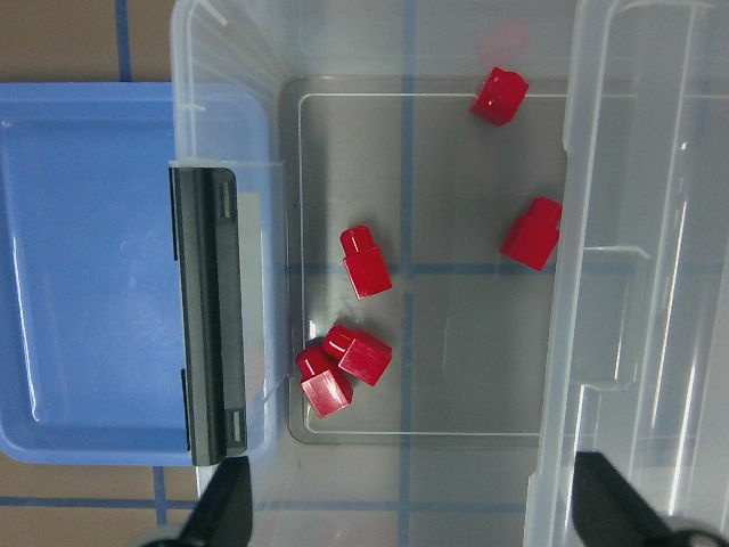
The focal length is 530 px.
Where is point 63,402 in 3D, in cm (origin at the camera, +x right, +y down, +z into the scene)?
(-27.7, 11.6, 48.0)

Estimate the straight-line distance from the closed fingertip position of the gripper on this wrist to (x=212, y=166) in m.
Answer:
0.200

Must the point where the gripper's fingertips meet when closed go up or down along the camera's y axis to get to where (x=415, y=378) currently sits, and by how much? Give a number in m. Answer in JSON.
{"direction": "down", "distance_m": 0.034}

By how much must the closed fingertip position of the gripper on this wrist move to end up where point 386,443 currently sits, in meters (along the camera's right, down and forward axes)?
(0.005, 0.095, 0.318)

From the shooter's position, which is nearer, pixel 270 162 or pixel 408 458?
pixel 270 162

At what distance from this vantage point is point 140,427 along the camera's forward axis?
1.582 feet

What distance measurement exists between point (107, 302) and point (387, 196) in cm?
26.2

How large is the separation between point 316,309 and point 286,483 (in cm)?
16.8

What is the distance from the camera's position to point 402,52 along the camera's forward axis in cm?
39.3

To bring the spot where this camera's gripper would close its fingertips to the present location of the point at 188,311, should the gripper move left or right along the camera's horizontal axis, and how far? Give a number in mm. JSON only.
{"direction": "left", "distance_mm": 110}

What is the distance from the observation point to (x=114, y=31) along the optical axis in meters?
0.424

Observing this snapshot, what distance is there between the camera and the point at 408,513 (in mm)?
491

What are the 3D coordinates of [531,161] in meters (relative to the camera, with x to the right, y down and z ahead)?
(0.134, -0.094, 0.432)

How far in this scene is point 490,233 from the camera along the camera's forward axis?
443 mm

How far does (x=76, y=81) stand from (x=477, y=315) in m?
0.385

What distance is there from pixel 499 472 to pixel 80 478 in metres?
0.390

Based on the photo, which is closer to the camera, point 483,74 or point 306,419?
point 483,74

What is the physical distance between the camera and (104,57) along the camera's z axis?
42.7 cm

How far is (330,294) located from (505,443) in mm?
207

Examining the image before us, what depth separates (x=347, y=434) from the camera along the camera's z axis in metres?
0.477

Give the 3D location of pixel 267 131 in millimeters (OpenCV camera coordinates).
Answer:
(-76, -110, 402)

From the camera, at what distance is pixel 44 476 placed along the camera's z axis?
49.6 cm

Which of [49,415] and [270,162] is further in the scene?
[49,415]

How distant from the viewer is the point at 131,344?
46.9 cm

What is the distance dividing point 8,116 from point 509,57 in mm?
401
